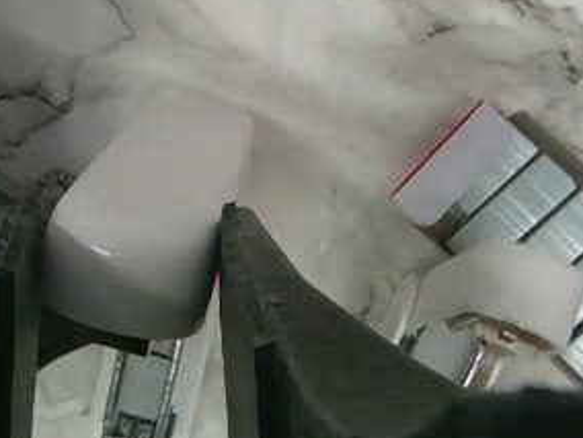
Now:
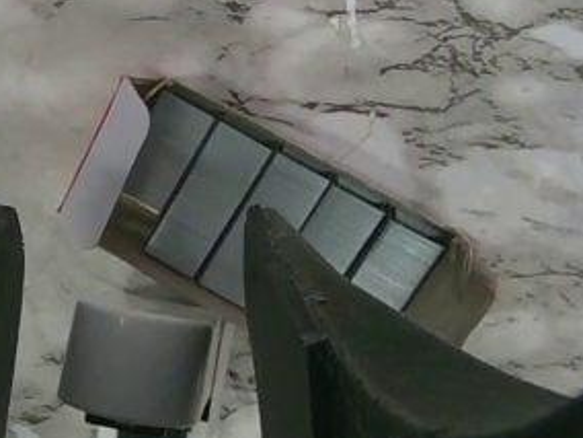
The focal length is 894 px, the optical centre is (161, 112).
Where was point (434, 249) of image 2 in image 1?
out of view
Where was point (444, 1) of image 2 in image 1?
out of view
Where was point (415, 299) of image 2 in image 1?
out of view
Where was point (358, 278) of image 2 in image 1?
out of view
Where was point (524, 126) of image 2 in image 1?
out of view
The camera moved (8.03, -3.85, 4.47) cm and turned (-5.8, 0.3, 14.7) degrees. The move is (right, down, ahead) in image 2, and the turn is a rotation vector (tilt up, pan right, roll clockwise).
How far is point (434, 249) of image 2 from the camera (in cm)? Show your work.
Same point in image 1: out of view, so can't triangulate
Estimated depth ~ 18.0 cm
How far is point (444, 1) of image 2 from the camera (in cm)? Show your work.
Same point in image 1: out of view, so can't triangulate
Estimated depth ~ 17.2 cm
